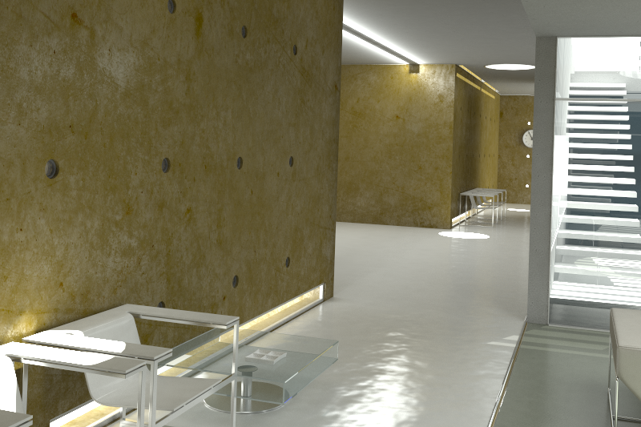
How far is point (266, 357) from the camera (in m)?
4.290
